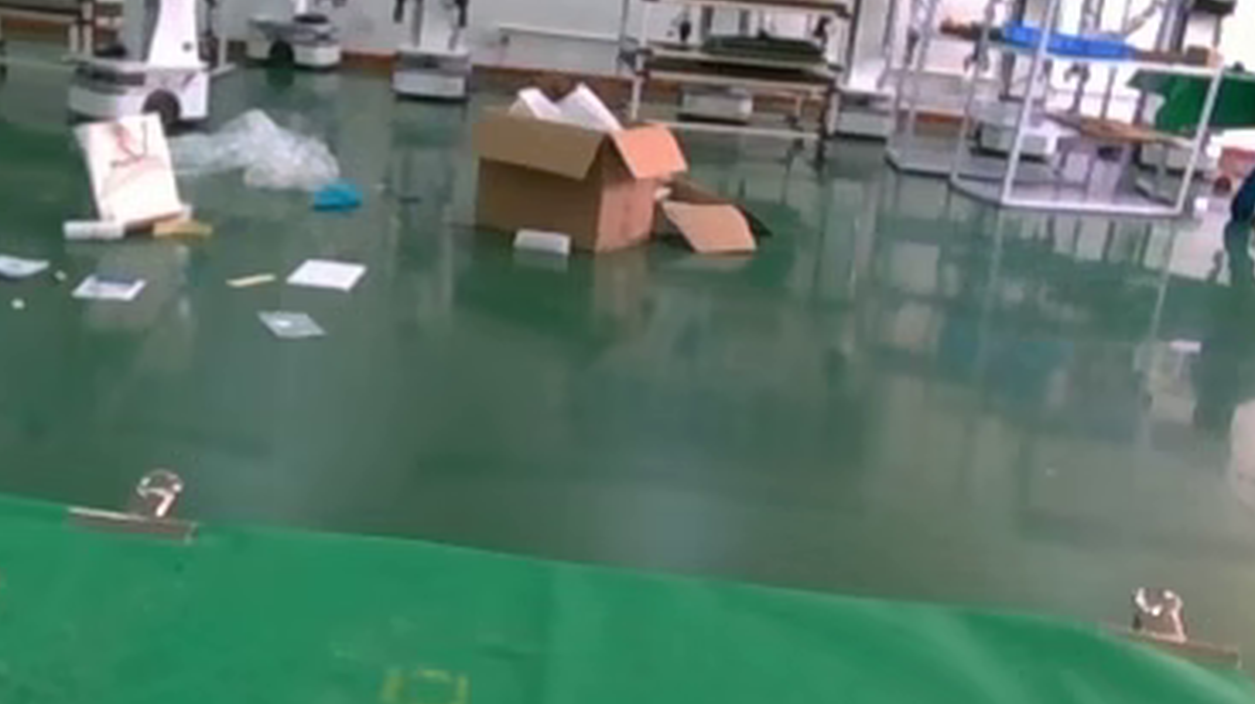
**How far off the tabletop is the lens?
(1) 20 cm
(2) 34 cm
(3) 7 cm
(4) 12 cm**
2

